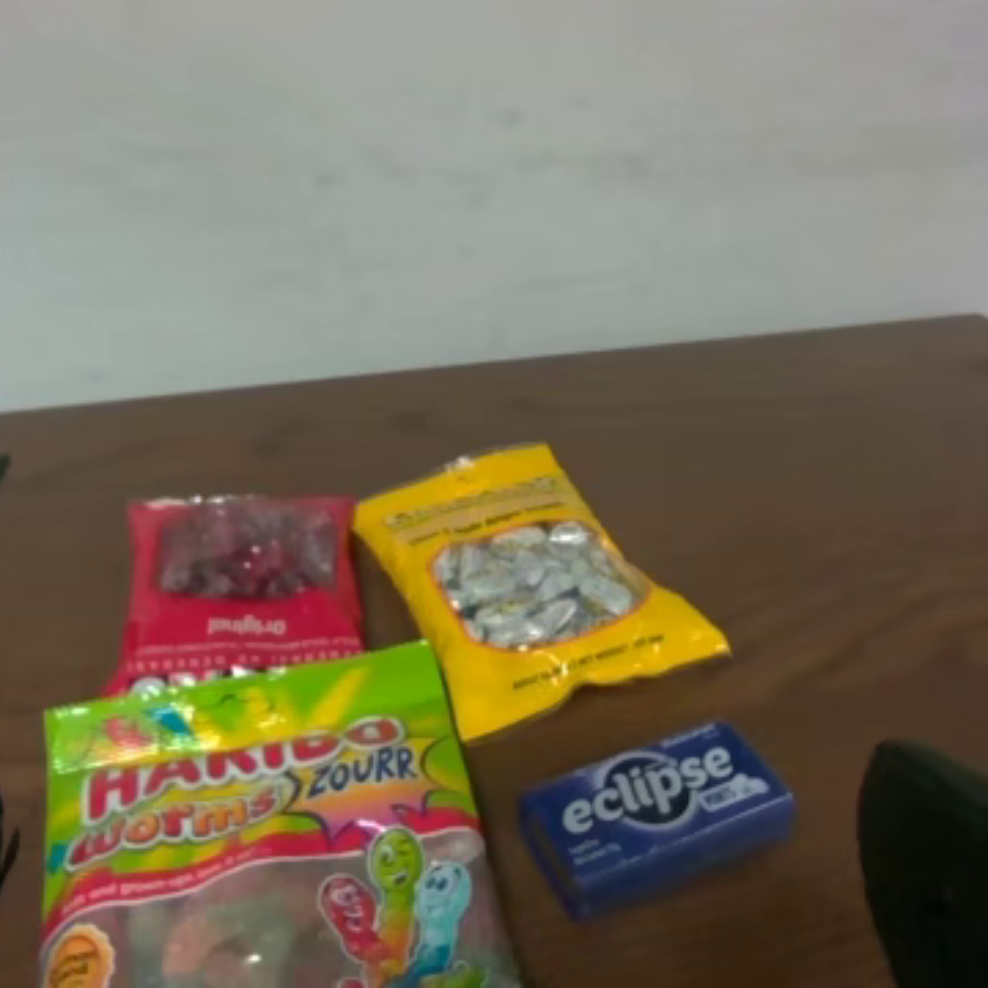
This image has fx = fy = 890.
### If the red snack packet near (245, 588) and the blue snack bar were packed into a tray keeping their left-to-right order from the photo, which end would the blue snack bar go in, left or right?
Right.

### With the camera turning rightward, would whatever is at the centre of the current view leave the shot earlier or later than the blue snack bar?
Earlier.

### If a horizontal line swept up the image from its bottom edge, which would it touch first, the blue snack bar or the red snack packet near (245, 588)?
The blue snack bar.

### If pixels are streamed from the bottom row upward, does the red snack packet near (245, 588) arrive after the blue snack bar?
Yes.

